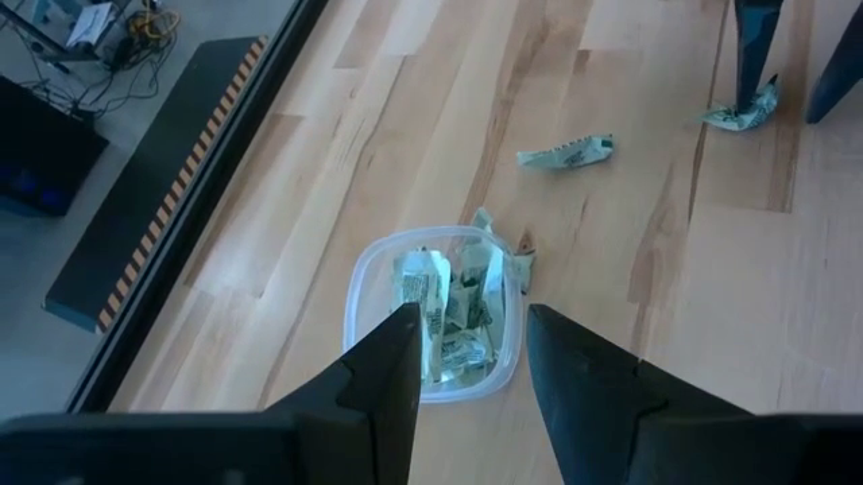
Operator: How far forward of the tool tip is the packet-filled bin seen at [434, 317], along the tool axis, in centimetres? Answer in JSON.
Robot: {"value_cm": 8.6}
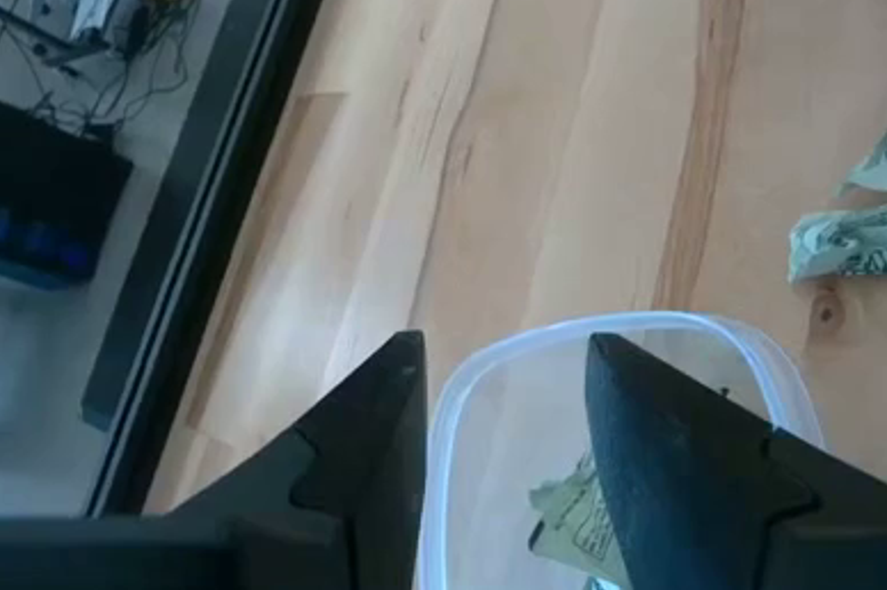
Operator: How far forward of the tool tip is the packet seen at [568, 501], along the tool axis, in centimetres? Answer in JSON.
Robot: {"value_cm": 3.7}
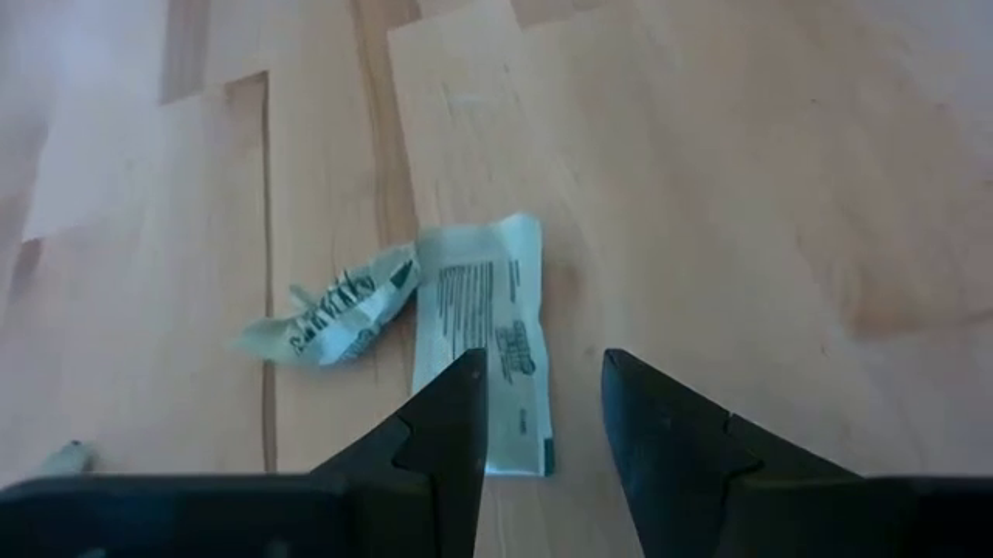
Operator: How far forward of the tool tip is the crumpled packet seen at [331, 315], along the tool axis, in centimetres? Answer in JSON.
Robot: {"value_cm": 1.2}
